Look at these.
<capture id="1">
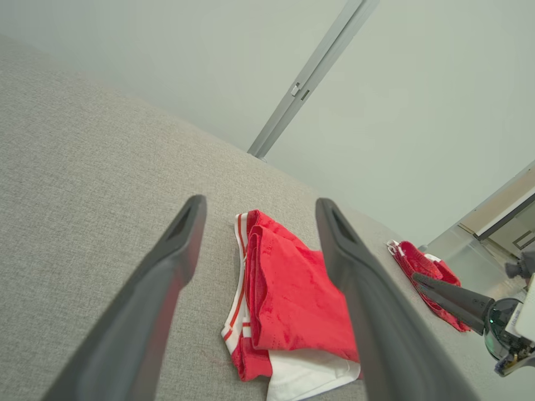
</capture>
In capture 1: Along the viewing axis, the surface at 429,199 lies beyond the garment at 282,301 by 0.877 metres.
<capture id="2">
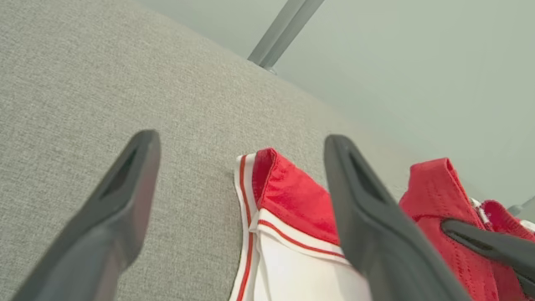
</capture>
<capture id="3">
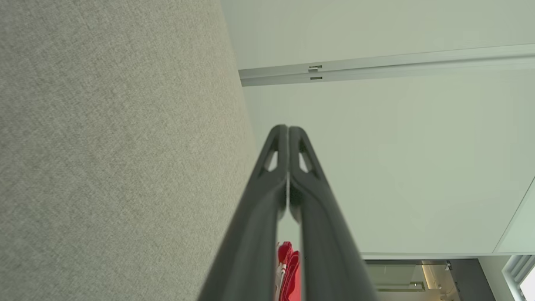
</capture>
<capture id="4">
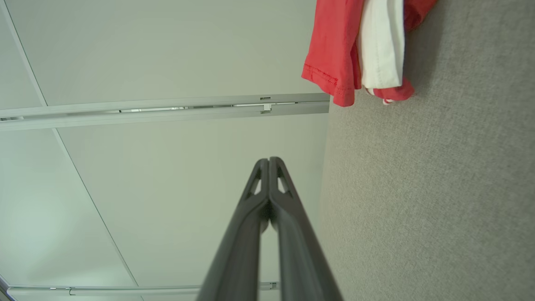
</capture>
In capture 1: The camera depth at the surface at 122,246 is 0.224 metres.
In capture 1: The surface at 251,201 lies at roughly 0.387 metres from the camera.
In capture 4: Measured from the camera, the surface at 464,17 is 0.122 metres away.
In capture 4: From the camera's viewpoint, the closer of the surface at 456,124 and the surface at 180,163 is the surface at 456,124.
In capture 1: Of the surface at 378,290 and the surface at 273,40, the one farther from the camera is the surface at 273,40.
